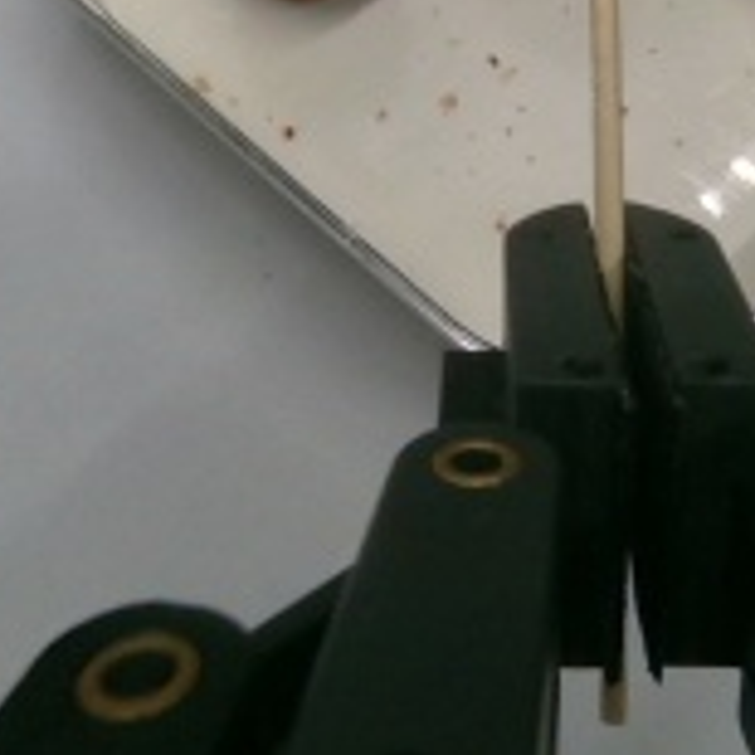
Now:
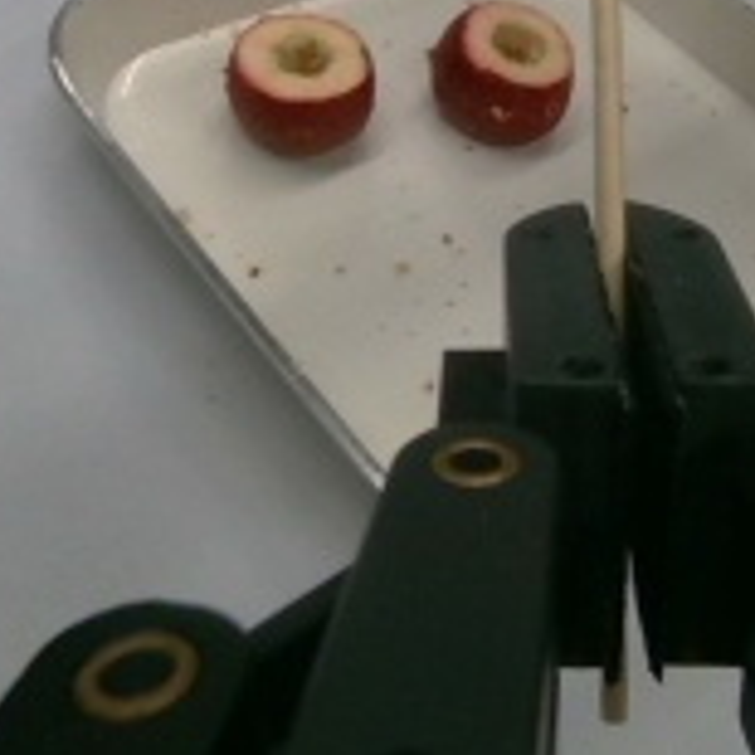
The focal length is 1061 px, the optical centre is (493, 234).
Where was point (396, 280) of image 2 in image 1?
[444, 115]
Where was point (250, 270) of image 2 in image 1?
[284, 132]
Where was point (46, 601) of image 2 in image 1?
[132, 517]
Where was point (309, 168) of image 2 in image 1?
[329, 6]
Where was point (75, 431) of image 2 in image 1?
[129, 335]
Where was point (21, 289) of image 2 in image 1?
[45, 194]
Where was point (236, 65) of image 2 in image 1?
out of view
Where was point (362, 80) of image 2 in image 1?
out of view
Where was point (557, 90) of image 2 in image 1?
out of view
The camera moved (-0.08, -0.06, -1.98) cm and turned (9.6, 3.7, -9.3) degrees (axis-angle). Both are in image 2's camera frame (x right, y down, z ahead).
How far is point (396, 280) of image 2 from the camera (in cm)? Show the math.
In image 1: (444, 115)
Lens distortion: small
Without the rotation = (444, 115) rotated by (-9.6, -3.7, 9.3) degrees = (381, 281)
Disparity in x = 381 − 396 = -15 px
Pixels from centre = 381 − 493 = -112 px
Depth = (focal length × move right − pixels from centre × move ahead) ÷ disparity = (1061 × (-0.08) − (-112) × (-1.98)) ÷ (-15) = (-84.88 − 221.76) ÷ (-15) = -306.64 ÷ (-15) = 20.4 cm
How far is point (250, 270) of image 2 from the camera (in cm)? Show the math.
In image 1: (284, 132)
Lens distortion: small
Without the rotation = (284, 132) rotated by (-9.6, -3.7, 9.3) degrees = (218, 271)
Disparity in x = 218 − 250 = -32 px
Pixels from centre = 218 − 493 = -275 px
Depth = (focal length × move right − pixels from centre × move ahead) ÷ disparity = (1061 × (-0.08) − (-275) × (-1.98)) ÷ (-32) = (-84.88 − 544.5) ÷ (-32) = -629.38 ÷ (-32) = 19.7 cm
